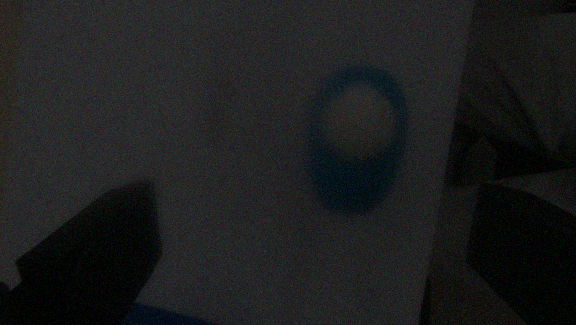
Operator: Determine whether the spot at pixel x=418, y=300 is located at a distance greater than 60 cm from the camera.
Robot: Nope.
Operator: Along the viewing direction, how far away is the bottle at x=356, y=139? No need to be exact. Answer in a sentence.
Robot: The distance between the lens and the bottle at x=356, y=139 is 16 cm.
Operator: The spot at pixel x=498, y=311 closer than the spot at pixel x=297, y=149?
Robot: Nope.
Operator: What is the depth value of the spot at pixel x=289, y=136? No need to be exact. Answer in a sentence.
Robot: The distance between the lens and the spot at pixel x=289, y=136 is 36 cm.
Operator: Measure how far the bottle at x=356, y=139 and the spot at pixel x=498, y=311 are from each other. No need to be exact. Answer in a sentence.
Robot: The distance separating the bottle at x=356, y=139 and the spot at pixel x=498, y=311 is roughly 102 cm.
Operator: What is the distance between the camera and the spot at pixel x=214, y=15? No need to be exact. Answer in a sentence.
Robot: Relative to the camera, the spot at pixel x=214, y=15 sits at a depth of 37 cm.
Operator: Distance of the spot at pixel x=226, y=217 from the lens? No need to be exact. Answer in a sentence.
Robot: The camera depth at the spot at pixel x=226, y=217 is 37 cm.
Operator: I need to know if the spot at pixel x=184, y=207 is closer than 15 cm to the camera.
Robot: Nope.
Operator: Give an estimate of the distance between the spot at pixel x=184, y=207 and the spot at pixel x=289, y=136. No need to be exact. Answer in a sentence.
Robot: A straight line from the spot at pixel x=184, y=207 to the spot at pixel x=289, y=136 would be 14 cm long.
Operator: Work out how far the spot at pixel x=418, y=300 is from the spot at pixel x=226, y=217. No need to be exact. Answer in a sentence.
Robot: A straight line from the spot at pixel x=418, y=300 to the spot at pixel x=226, y=217 would be 21 cm long.
